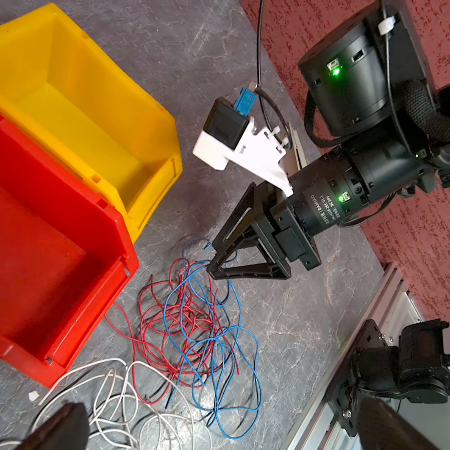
The lateral move that lines the hand up with the yellow plastic bin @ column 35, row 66 is seven inches left.
The distance between the lens and the yellow plastic bin is eleven inches.
